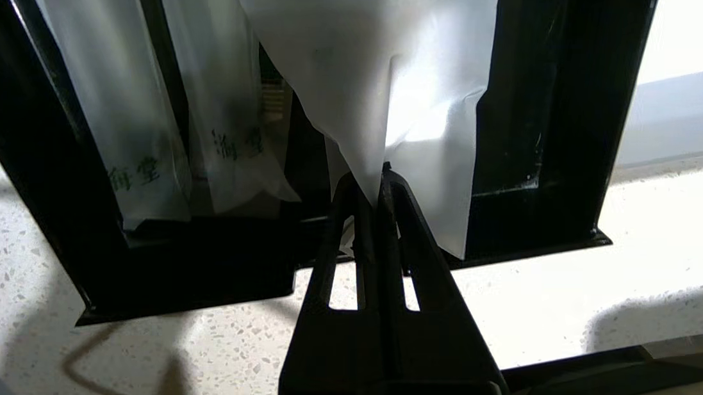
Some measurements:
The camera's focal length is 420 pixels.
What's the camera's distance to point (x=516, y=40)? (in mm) 164 millimeters
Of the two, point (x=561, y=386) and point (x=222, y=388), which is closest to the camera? point (x=222, y=388)
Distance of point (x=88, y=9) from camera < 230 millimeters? yes
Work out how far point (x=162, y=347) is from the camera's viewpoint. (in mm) 237 millimeters
